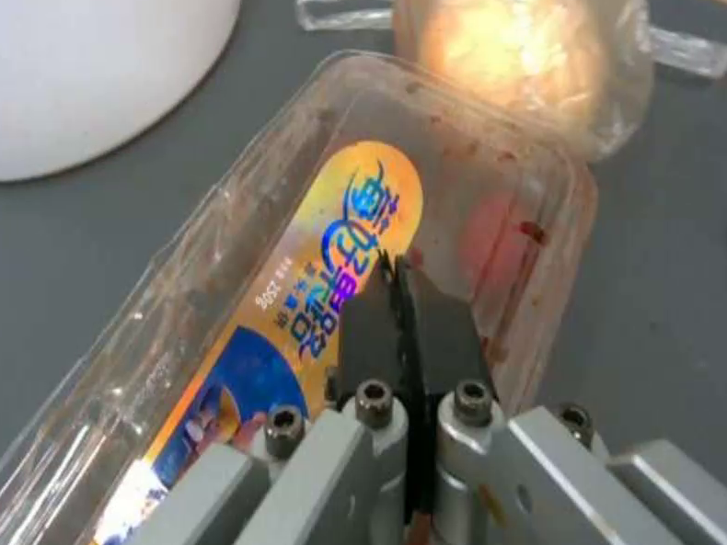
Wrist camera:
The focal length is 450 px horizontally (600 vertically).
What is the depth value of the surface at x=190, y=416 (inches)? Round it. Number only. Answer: 5
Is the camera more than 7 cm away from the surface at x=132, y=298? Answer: Yes
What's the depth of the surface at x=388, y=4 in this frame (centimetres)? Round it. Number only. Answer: 23
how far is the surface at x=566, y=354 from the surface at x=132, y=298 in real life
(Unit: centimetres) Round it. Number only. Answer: 16
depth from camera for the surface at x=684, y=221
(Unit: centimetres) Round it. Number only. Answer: 17
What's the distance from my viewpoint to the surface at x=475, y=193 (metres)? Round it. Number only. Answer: 0.15
